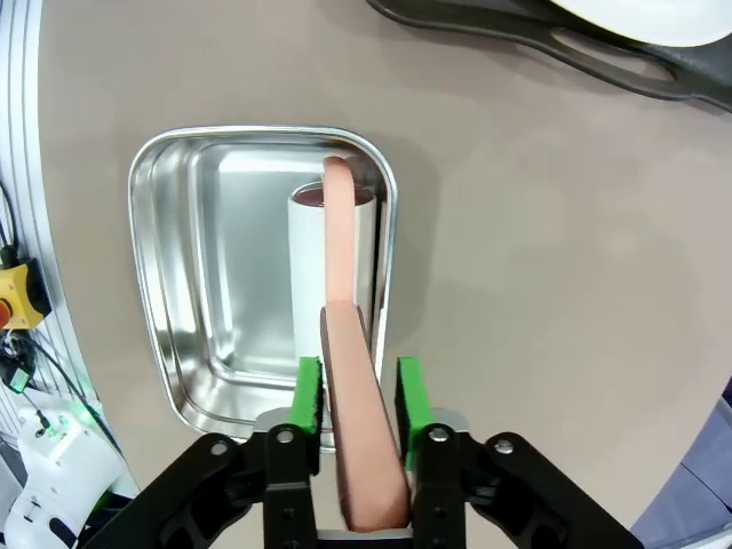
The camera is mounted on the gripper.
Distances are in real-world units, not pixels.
Between pixel (52, 295) and pixel (662, 230), what's the distance?
=> 0.654 metres.
Compute the depth of pixel (551, 185) in camera coordinates.
=> 0.221 metres.
In this picture, how far from the camera is pixel (93, 334)?
=> 0.277 metres.
For this image, determine the depth of pixel (52, 295).
=> 0.437 metres.
